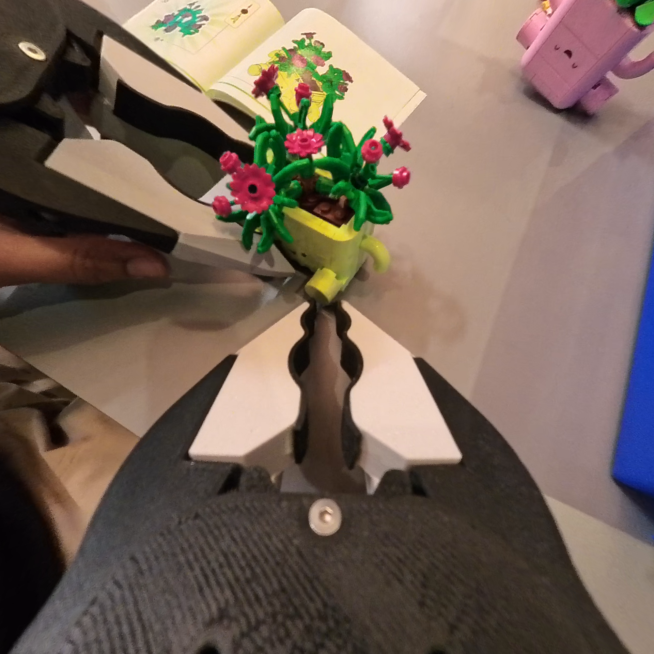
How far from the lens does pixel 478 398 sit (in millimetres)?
138

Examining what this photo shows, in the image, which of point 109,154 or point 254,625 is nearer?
point 254,625

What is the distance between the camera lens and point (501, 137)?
0.187m

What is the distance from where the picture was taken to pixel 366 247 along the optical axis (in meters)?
0.130

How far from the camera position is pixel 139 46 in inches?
4.74

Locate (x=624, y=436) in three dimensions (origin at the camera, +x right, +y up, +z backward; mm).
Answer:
(134, -50, -124)

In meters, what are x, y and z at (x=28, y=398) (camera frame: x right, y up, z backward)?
(-0.253, -0.060, -0.232)

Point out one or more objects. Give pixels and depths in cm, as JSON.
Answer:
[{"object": "pink lego pot", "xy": [574, 57], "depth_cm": 16.6}]

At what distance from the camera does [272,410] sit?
7.5 centimetres

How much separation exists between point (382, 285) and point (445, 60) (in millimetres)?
200

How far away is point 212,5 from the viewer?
0.725 feet

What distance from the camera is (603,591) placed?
112mm

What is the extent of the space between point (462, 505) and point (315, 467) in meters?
0.090

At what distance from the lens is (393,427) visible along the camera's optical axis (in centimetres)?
7.0

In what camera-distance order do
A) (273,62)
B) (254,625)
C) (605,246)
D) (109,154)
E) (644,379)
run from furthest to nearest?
(273,62) > (605,246) > (644,379) > (109,154) > (254,625)

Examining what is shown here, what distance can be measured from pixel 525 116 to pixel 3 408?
0.442 m

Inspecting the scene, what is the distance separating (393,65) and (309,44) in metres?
0.067

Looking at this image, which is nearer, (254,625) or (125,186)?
(254,625)
